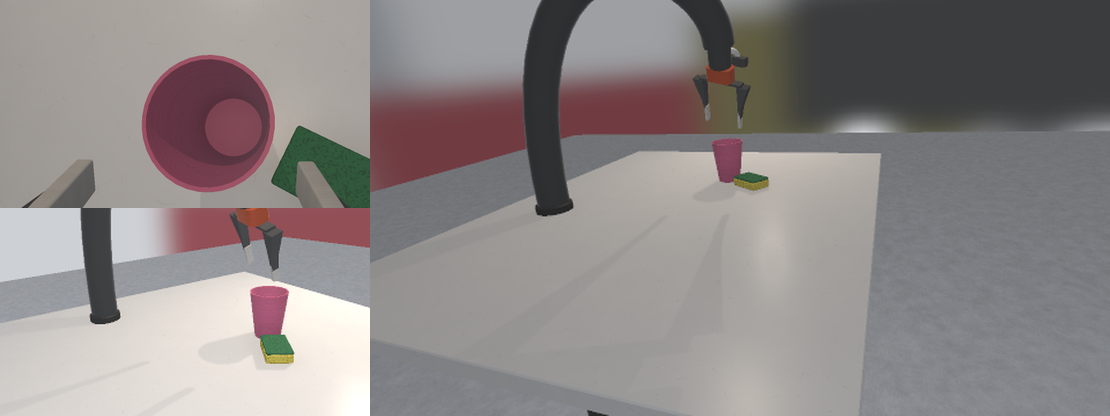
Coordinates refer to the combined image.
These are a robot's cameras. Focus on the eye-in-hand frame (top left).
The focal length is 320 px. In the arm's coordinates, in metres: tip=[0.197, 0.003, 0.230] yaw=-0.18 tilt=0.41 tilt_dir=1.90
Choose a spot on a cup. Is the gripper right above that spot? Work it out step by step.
Cup: pixel (208, 123)
Spot straight below the gripper: (241, 156)
Error right in the picture ~ -0.036 m
Error up in the picture ~ 0.031 m
Picture right, in the arm's axes = (cos(yaw), sin(yaw)) = (cos(-0.18), sin(-0.18)) = (0.984, -0.179)
Picture up, in the arm's axes = (-sin(yaw), cos(yaw)) = (0.179, 0.984)
Move = error right * picture right + error up * picture up = -0.036 * (0.984, -0.179) + 0.031 * (0.179, 0.984) = (-0.030, 0.037) m
New position = tip + move = (0.197, 0.003) + (-0.030, 0.037) = (0.167, 0.040) m
Length of the move = sqrt((-0.030)**2 + 0.037**2) = 0.048 m
Lined up (within 0.02 m)? 0.048 >= 0.02, so no
